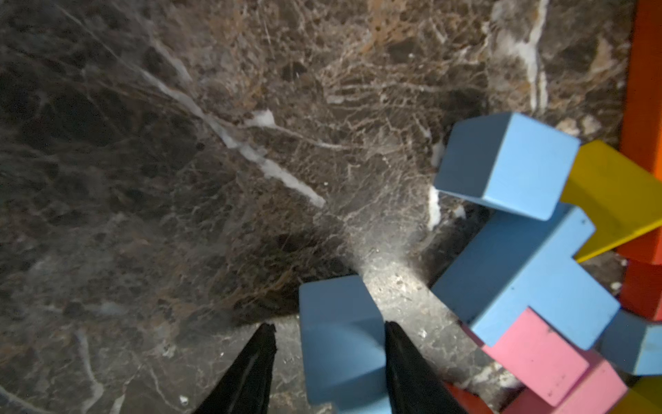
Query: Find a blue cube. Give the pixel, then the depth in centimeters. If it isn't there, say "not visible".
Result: column 339, row 344, 7.7 cm
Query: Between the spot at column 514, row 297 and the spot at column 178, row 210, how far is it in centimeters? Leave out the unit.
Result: 13.8
